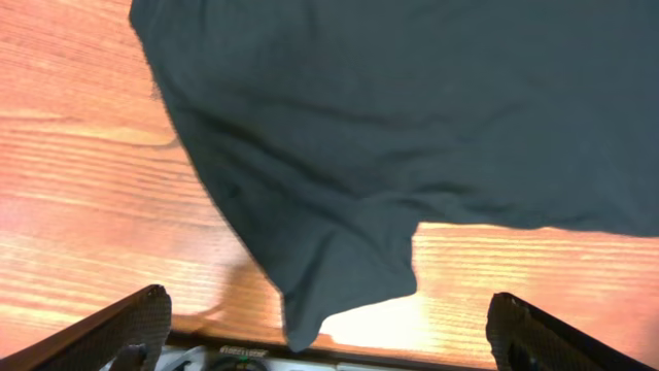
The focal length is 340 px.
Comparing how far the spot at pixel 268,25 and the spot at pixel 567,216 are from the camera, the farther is the spot at pixel 567,216.
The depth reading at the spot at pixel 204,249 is 0.327 m.
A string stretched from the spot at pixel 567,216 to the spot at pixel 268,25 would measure 0.350 m.
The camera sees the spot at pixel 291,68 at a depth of 0.286 m.
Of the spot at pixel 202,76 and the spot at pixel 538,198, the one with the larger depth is the spot at pixel 538,198.
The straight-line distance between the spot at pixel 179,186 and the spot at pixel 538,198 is 0.352 m.
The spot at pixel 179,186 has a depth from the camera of 0.308 m.
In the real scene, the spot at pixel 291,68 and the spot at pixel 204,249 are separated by 0.191 m, point to point.
